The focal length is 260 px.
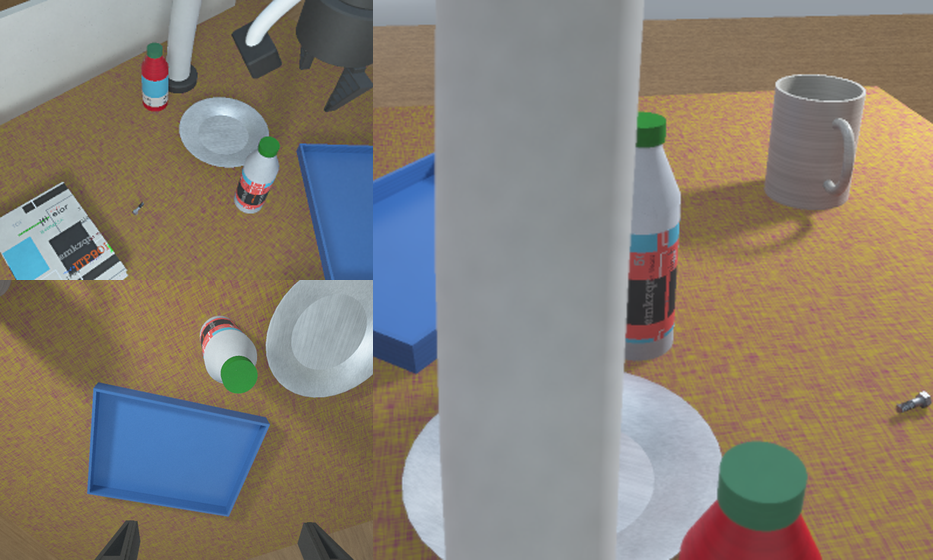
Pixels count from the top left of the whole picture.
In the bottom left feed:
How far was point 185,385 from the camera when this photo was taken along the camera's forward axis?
1.330ft

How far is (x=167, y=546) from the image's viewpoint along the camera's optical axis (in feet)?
1.962

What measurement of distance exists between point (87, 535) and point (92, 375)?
38.0 centimetres

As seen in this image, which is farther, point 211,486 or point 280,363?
point 211,486

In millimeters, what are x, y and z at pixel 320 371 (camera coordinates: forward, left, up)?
(389, -199, 73)

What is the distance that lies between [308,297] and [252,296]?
0.071 meters

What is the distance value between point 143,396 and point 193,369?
87 millimetres

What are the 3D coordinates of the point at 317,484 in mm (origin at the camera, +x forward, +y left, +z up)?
(506, -254, -125)

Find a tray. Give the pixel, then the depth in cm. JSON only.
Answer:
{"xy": [169, 450], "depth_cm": 46.2}

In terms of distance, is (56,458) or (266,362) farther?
(56,458)

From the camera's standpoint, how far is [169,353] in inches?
14.99

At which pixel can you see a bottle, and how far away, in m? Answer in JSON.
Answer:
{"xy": [228, 355], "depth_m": 0.235}

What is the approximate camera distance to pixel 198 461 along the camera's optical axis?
1.554 feet

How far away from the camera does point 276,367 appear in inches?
14.75

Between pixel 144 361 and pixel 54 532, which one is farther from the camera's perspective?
pixel 54 532

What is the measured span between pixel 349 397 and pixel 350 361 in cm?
6.5

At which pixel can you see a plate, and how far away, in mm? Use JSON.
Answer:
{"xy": [322, 337], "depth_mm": 366}

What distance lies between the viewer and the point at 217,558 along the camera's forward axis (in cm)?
62.1

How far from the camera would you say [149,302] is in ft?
1.140

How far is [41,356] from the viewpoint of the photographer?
382 millimetres
